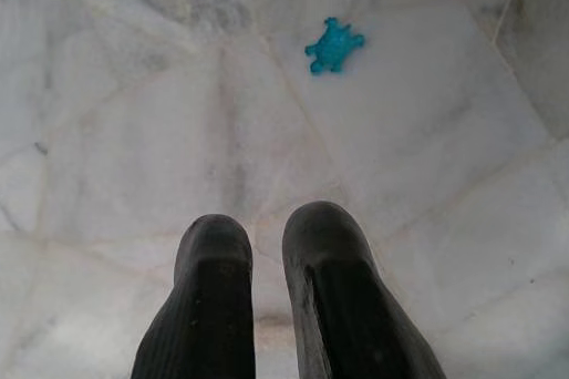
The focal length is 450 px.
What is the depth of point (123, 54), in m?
0.80
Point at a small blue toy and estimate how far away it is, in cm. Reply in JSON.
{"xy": [338, 42], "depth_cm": 69.6}
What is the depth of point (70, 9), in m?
0.84
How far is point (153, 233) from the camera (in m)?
0.73
